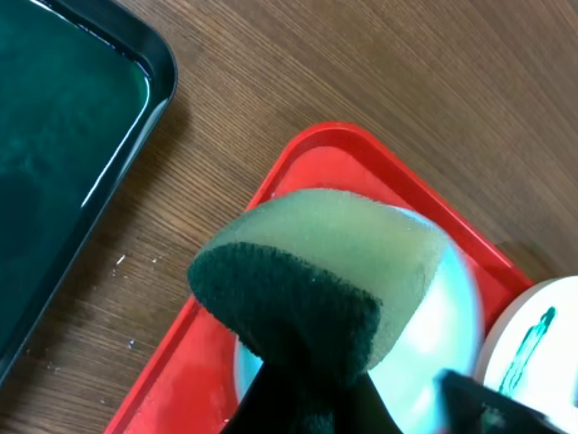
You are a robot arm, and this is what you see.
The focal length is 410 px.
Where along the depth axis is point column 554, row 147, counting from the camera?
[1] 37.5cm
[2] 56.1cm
1
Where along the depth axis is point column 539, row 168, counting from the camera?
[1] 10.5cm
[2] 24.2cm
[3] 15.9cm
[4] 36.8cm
4
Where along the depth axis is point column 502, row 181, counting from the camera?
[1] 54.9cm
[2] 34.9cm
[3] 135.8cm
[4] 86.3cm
2
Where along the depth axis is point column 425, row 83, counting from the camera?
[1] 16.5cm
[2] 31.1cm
2
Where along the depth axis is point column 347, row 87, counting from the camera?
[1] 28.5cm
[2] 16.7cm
1
